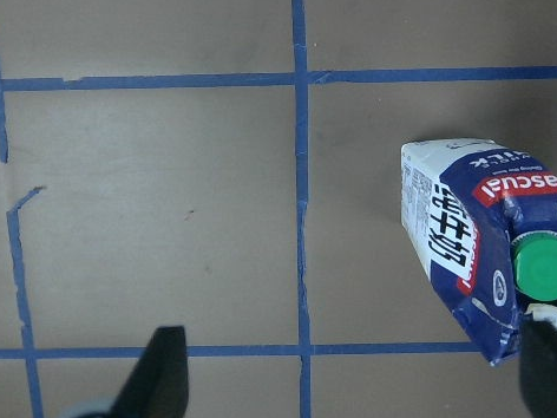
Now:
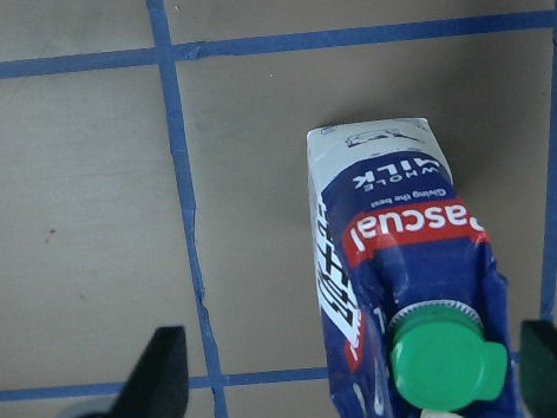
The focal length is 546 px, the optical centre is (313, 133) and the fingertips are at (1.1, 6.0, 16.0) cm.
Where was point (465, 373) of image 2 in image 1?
out of view
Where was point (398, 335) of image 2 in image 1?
[518, 249]
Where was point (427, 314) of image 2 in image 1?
[537, 237]
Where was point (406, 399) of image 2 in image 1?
[523, 291]
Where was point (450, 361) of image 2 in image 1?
[552, 266]
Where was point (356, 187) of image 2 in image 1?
[475, 166]
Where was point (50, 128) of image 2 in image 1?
[204, 128]
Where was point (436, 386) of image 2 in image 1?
[542, 283]
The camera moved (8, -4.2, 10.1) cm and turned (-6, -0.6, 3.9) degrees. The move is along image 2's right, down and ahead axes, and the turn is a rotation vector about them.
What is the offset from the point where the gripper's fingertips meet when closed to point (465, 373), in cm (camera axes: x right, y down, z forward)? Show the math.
Match in image 1: out of view, so can't triangulate
Depth ≈ 16.6 cm
Right of the camera = (x - centre x) × depth / focal length = (465 - 313) × 16.6 / 546 = 4.6 cm
Down from the camera = (y - centre y) × depth / focal length = (373 - 133) × 16.6 / 546 = 7.3 cm
Offset = (right, down, depth) - fingertips = (4.6, 7.3, 16.6) - (1.1, 6.0, 16.0) = (3.5, 1.3, 0.6) cm
Would closing now pinch that exact spot? maybe
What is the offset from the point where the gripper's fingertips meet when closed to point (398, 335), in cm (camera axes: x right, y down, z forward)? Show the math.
Match in image 1: (518, 249)
Lens distortion: small
Without the rotation = (518, 249) rotated by (6, 0.6, -3.9) degrees = (527, 177)
Disparity in y = 177 - 335 = -158 px
Pixels from centre = 177 - 133 = 44 px
Depth = (focal length × move down - pixels from centre × move ahead) / disparity = (546 × (-4.2) - 44 × 10.1) / (-158) = (-2293.2 - 444.4) / (-158) = -2737.6 / (-158) = 17.3 cm
Right of the camera = (x - centre x) × depth / focal length = (398 - 313) × 17.3 / 546 = 2.7 cm
Down from the camera = (y - centre y) × depth / focal length = (335 - 133) × 17.3 / 546 = 6.4 cm
Offset = (right, down, depth) - fingertips = (2.7, 6.4, 17.3) - (1.1, 6.0, 16.0) = (1.6, 0.4, 1.3) cm
Would closing now pinch that exact spot? maybe
